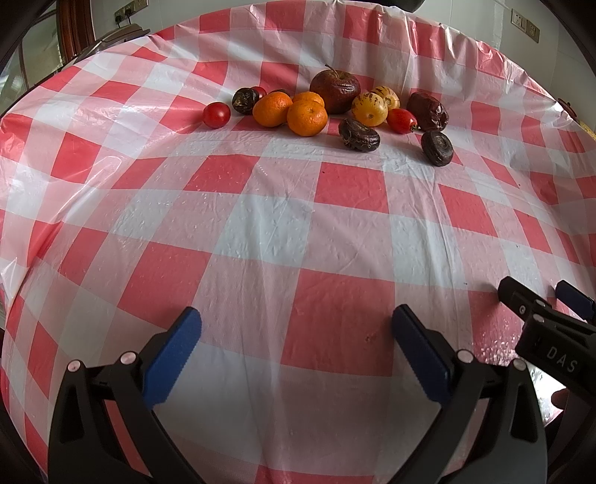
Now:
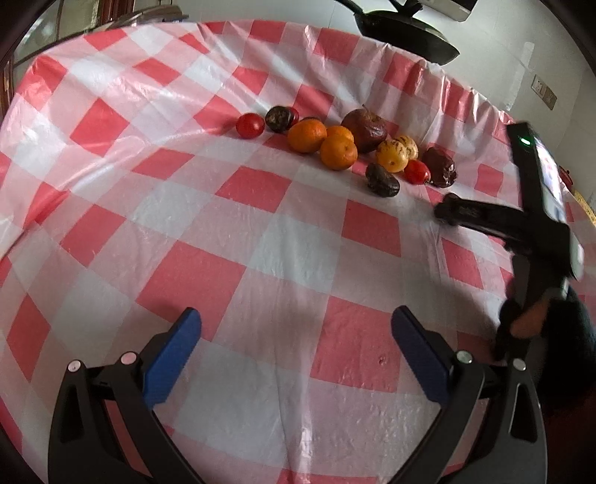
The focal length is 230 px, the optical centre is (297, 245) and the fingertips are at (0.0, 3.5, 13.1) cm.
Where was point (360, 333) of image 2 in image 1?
[339, 307]
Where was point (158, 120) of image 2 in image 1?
[127, 135]
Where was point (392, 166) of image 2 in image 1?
[371, 120]
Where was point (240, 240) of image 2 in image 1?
[206, 228]
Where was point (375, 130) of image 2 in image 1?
[345, 87]
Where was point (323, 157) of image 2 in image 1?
[291, 126]
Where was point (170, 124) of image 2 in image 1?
[140, 135]
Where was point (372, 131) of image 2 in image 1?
[342, 88]
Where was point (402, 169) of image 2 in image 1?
[383, 120]
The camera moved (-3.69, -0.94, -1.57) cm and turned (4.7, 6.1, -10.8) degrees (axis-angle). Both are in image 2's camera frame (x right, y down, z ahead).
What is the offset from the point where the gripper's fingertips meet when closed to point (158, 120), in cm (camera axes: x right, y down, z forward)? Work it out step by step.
Same point in image 1: (127, 135)
Lens distortion: too large to triangulate
Estimated depth: about 20.4 cm
Right of the camera: about -16.4 cm
Down from the camera: about -14.7 cm
From the fingertips = (right, down, depth) - fingertips = (-16.4, -14.7, 20.4) - (0.0, 3.5, 13.1) = (-16.4, -18.2, 7.3) cm
Between the fingers? no
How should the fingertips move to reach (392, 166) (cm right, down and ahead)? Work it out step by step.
Same point in image 1: (371, 120)
Lens distortion: too large to triangulate
Estimated depth: about 26.6 cm
Right of the camera: about 12.2 cm
Down from the camera: about -10.1 cm
From the fingertips = (right, down, depth) - fingertips = (12.2, -10.1, 26.6) - (0.0, 3.5, 13.1) = (12.2, -13.6, 13.5) cm
Between the fingers? no
